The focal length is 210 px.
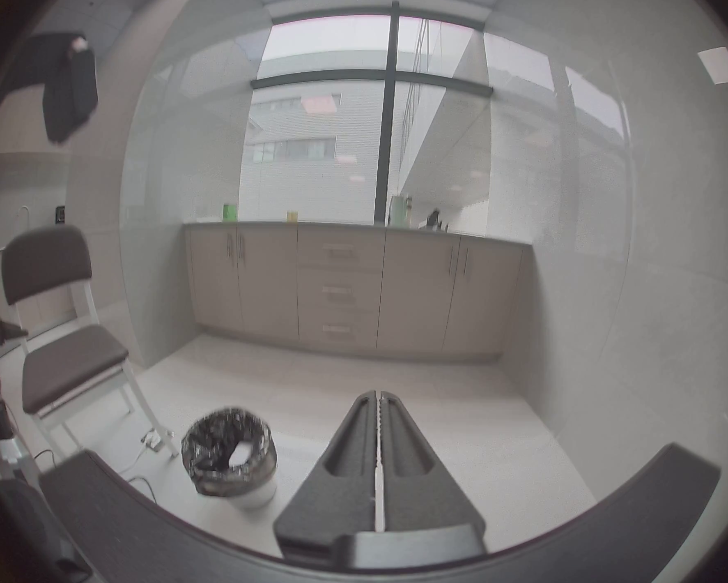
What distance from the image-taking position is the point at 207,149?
1.07m

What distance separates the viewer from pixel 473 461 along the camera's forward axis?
605 mm

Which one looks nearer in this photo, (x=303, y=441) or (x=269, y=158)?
(x=303, y=441)

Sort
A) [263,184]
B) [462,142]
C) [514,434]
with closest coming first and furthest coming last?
[514,434], [462,142], [263,184]

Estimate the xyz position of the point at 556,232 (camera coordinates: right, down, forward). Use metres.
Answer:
(0.894, -0.269, 0.746)

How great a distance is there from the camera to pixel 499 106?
1.06 metres

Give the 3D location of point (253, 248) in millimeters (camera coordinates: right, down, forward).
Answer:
(-610, -232, 1080)

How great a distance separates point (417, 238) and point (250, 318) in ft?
3.48

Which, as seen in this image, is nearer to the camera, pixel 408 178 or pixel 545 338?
pixel 545 338

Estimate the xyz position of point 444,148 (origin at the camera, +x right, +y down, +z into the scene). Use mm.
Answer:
(607, -1083, 1345)

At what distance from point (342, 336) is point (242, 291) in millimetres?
647

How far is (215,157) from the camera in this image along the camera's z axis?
1167mm

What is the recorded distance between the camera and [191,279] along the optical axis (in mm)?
1168

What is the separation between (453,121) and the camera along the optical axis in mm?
1269

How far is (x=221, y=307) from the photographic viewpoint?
3.958 feet

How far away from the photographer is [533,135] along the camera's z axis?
78.9 centimetres

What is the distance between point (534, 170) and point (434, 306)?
949 millimetres

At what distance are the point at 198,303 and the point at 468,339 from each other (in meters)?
1.72

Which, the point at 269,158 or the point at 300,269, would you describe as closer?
the point at 300,269

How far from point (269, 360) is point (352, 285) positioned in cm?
66.6

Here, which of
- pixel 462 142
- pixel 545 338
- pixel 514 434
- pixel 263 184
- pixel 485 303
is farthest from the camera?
pixel 263 184

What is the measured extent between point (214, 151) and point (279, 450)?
70.29 inches

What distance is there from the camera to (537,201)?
33.69 inches
